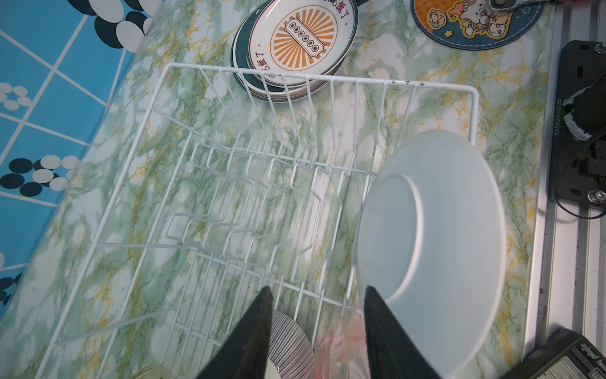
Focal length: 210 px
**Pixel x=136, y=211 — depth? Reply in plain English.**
The depth of pixel x=136, y=211 is 0.347 meters.

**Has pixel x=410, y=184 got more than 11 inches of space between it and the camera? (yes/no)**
no

